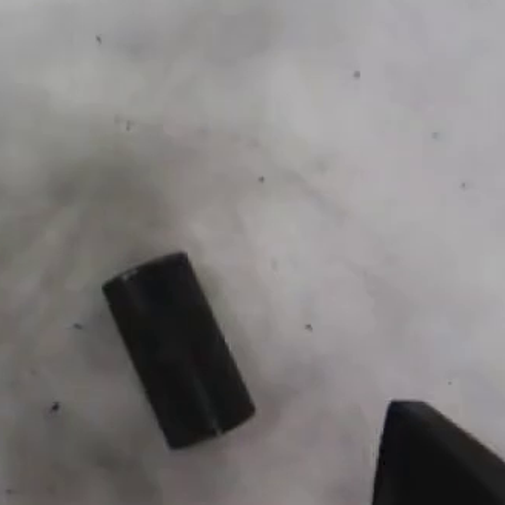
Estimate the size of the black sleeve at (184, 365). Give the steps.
True size ≈ 3.5 cm
Edges: (139, 264), (216, 436)
Size in the image = √((216 - 139)² + (436 - 264)²) = 188 px
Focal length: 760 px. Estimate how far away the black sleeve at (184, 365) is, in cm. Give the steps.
Distance from the camera = focal length × true size / size in the image = 760 × 3.5 / 188 = 14.1 cm
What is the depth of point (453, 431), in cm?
10.3
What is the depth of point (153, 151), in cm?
15.6
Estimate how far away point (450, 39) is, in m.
0.172
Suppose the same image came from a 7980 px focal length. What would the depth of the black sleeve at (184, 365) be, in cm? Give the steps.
Distance from the camera = focal length × true size / size in the image = 7980 × 3.5 / 188 = 148.6 cm
